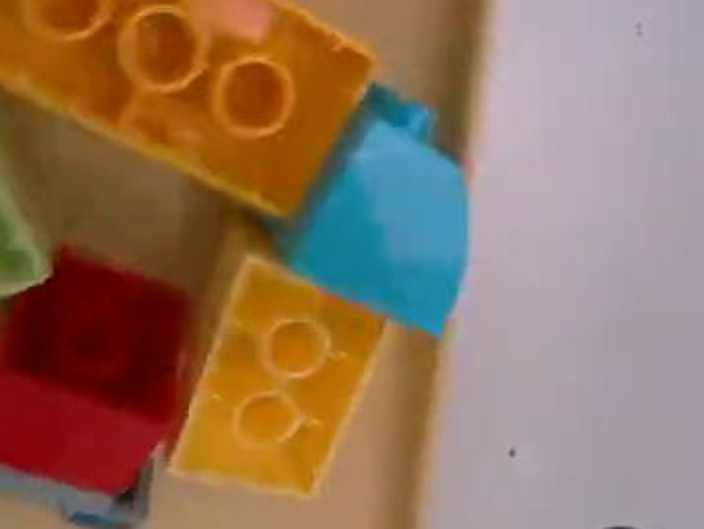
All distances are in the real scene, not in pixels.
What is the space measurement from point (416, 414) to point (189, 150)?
89 millimetres

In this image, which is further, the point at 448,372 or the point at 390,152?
the point at 448,372

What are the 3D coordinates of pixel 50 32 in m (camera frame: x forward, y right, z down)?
(0.116, -0.046, -0.035)

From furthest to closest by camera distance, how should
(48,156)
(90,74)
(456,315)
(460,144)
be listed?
(456,315)
(460,144)
(48,156)
(90,74)

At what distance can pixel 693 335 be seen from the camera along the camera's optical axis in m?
0.206

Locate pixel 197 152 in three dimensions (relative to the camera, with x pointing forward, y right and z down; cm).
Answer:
(13.0, -2.6, -1.9)

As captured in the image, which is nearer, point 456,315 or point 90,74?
point 90,74

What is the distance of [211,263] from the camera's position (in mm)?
159

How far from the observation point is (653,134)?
179 millimetres

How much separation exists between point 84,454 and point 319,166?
0.069 metres

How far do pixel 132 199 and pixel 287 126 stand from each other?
0.038 m

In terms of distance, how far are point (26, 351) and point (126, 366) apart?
1.8cm

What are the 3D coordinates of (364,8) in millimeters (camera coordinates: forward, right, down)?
(148, 2, -48)

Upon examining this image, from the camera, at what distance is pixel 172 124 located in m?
0.128

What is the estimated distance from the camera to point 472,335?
188mm

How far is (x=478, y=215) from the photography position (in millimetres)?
176

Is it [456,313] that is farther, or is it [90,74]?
[456,313]

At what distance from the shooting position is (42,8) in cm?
11.7

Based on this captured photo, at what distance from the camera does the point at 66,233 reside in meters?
0.149

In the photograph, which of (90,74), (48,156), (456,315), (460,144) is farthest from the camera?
(456,315)

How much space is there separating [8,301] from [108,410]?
3.6 centimetres

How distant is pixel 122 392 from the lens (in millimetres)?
139

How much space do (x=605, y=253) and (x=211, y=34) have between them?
0.110 m
